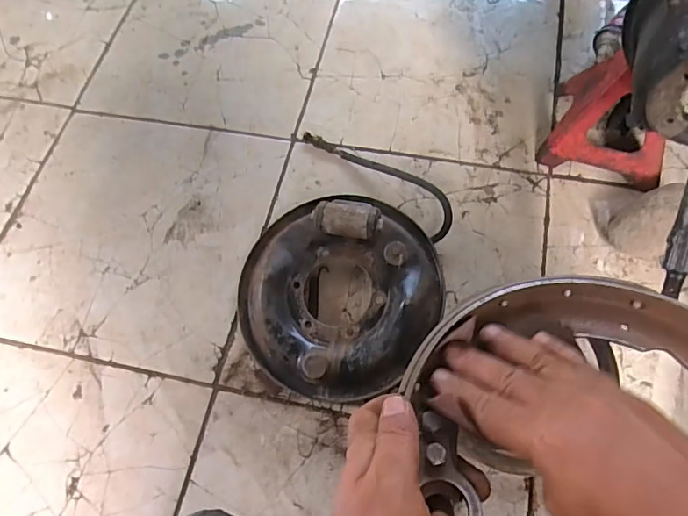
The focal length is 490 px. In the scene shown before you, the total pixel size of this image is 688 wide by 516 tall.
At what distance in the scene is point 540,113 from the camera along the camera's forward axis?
0.79 meters

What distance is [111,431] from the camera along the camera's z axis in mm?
642

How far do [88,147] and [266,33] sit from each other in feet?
1.21

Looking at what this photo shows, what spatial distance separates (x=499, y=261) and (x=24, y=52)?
3.019 feet

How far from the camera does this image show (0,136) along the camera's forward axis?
0.83 m

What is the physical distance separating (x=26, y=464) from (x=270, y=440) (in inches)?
12.35

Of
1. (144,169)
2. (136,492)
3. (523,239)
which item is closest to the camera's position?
(136,492)

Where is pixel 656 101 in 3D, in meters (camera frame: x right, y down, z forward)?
(0.278, -0.139, 0.438)

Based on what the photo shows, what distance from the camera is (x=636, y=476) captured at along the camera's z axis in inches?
8.61

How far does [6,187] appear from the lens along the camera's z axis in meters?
0.80

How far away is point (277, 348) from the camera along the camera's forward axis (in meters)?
0.65

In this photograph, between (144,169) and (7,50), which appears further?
(7,50)

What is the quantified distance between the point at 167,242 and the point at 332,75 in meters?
0.39

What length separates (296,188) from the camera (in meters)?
0.77

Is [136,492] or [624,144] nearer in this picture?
[136,492]

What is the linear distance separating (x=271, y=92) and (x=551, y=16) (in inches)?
20.03

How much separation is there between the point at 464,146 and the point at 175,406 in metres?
0.57

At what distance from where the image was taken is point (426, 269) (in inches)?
25.53

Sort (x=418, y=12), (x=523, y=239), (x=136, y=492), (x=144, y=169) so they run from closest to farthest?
1. (x=136, y=492)
2. (x=523, y=239)
3. (x=144, y=169)
4. (x=418, y=12)

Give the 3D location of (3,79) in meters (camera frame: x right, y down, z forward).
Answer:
(-0.606, -0.317, 0.880)

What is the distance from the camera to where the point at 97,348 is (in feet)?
2.26

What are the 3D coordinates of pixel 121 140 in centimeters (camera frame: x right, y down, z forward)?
(-36.8, -19.4, 82.0)

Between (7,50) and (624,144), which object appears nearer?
(624,144)
